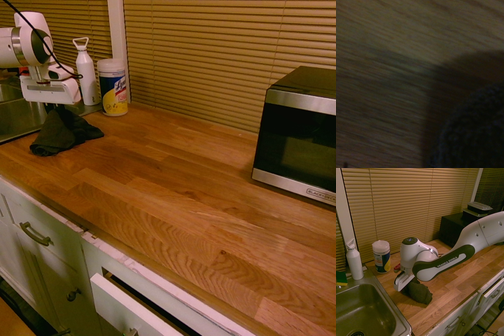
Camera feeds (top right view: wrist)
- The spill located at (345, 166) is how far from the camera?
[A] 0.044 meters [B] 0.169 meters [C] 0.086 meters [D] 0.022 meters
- B
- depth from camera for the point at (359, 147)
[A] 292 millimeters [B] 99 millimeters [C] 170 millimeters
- C
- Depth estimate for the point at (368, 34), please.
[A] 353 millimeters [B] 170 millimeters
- B
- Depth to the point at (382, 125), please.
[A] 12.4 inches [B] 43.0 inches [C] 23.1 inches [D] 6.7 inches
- D
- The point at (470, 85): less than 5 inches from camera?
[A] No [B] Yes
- A
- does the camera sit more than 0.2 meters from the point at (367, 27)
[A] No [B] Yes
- A
